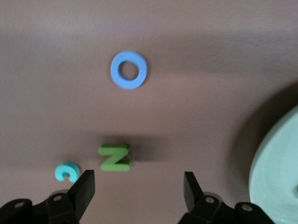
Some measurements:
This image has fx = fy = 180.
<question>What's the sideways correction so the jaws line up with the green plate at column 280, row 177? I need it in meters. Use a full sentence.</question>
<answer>The side offset from the fingertips to the green plate at column 280, row 177 works out to 0.154 m right.</answer>
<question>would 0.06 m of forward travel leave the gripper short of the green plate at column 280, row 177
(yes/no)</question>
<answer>No</answer>
